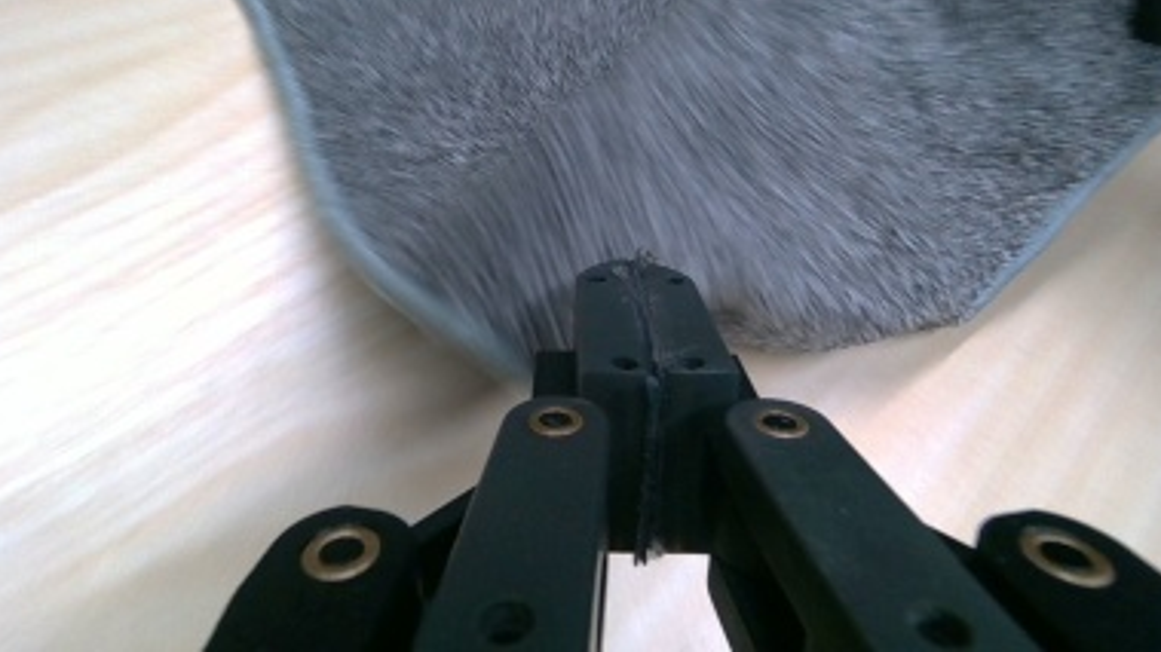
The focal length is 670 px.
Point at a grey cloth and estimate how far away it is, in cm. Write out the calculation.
Location: (819, 108)
Edges: (303, 147), (1145, 142)
Span in pixels = √((1145 − 303)² + (147 − 142)²) = 842 px
Real span ≈ 25.7 cm
Distance = focal length × real span ÷ span in pixels = 670 × 25.7 ÷ 842 = 20.5 cm
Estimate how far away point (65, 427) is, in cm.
13.0
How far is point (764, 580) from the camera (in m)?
0.07
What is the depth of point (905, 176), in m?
0.21
